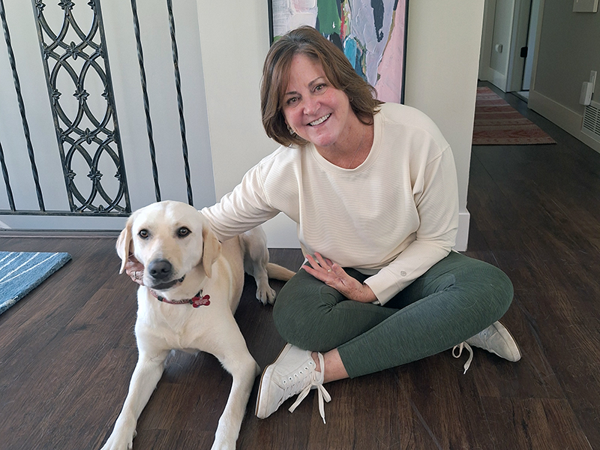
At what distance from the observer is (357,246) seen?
1.57m

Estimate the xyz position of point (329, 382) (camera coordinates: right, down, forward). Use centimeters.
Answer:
(8, 44, 146)

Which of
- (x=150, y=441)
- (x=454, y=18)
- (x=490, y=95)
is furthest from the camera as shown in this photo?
(x=490, y=95)

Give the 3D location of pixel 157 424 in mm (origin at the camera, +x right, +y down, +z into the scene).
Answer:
(-368, 518, 1350)

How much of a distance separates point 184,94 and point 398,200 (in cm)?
187

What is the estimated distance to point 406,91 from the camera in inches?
82.1

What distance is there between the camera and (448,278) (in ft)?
4.80

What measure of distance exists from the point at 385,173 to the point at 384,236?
0.64ft

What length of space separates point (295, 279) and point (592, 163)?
2.64 metres

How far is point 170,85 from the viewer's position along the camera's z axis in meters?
2.94

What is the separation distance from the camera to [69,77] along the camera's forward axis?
2.96 metres

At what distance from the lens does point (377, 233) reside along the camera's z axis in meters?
1.53

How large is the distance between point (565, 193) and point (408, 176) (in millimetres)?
1843

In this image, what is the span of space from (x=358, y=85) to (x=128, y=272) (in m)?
0.79

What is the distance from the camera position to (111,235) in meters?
2.59

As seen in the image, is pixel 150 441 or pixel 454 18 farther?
pixel 454 18

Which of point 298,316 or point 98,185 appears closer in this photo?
point 298,316

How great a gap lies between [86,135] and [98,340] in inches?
45.4

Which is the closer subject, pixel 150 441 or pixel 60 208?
pixel 150 441

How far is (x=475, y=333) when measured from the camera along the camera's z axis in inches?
54.8

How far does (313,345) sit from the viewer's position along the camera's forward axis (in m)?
1.44

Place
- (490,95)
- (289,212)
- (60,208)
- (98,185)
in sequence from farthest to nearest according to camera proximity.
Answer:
(490,95)
(60,208)
(98,185)
(289,212)

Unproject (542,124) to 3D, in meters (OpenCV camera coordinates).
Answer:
(2.05, -0.85, 4.41)
